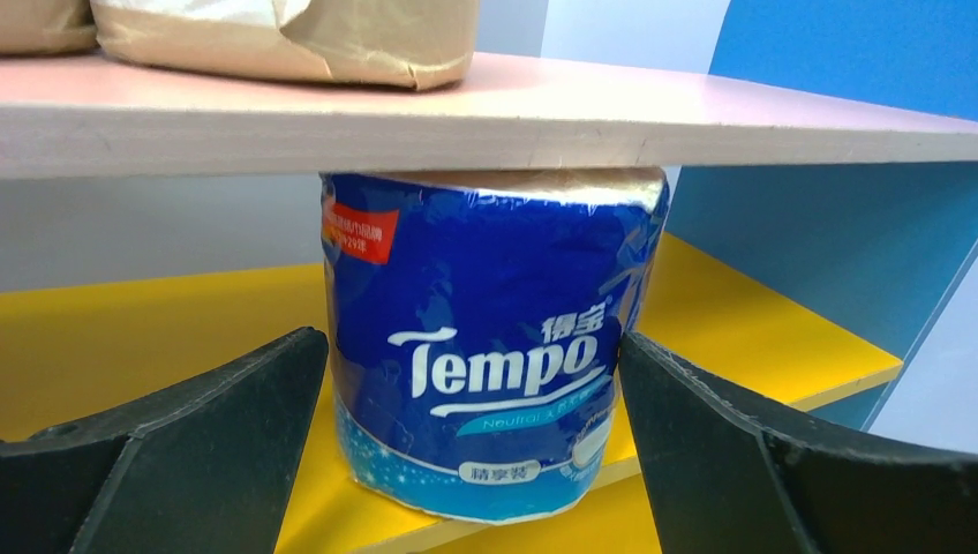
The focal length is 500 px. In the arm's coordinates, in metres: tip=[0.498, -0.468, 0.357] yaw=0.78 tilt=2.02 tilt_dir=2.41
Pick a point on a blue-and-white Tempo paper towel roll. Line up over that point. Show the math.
Blue-and-white Tempo paper towel roll: at (490, 262)
Spot straight below the gripper: (469, 340)
Offset right in the image ≈ 0.002 m
Offset up in the image ≈ -0.023 m, after correcting for the viewing angle (in raw pixels, the point is above the landing spot)
Image right, in the arm's axes = (cos(yaw), sin(yaw)) = (cos(0.78), sin(0.78)) = (0.711, 0.703)
Image up, in the arm's axes = (-sin(yaw), cos(yaw)) = (-0.703, 0.711)
Move = offset right × image right + offset up × image up = 0.002 × (0.711, 0.703) + (-0.023) × (-0.703, 0.711) = (0.018, -0.015) m
New position = tip + move = (0.498, -0.468) + (0.018, -0.015) = (0.516, -0.483) m
Distance to move = √(0.018² + (-0.015)²) = 0.023 m
Lined up to begin with (within 0.02 m)? 0.023 ≥ 0.02, so no
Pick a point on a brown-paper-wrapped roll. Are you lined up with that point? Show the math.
Brown-paper-wrapped roll: at (398, 43)
Spot straight below the gripper: (469, 340)
Offset right in the image ≈ -0.024 m
Offset up in the image ≈ -0.006 m, after correcting for the viewing angle (in raw pixels, the point is above the landing spot)
Image right, in the arm's axes = (cos(yaw), sin(yaw)) = (cos(0.78), sin(0.78)) = (0.711, 0.703)
Image up, in the arm's axes = (-sin(yaw), cos(yaw)) = (-0.703, 0.711)
Move = offset right × image right + offset up × image up = -0.024 × (0.711, 0.703) + (-0.006) × (-0.703, 0.711) = (-0.013, -0.021) m
New position = tip + move = (0.498, -0.468) + (-0.013, -0.021) = (0.485, -0.489) m
Distance to move = √((-0.013)² + (-0.021)²) = 0.025 m
Lined up (within 0.02 m)? 0.025 ≥ 0.02, so no
